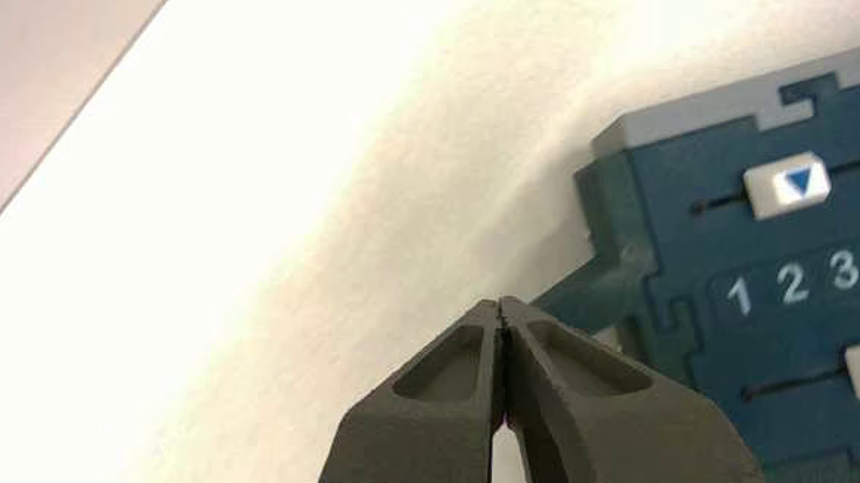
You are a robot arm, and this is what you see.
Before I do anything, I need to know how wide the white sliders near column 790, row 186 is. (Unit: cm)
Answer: 1.5 cm.
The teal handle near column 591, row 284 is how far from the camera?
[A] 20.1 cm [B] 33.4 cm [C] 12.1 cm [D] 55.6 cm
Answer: A
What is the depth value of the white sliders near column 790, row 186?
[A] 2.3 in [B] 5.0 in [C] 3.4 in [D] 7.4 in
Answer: D
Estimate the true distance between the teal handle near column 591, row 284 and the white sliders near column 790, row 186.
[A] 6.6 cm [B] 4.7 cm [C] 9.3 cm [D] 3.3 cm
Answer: A
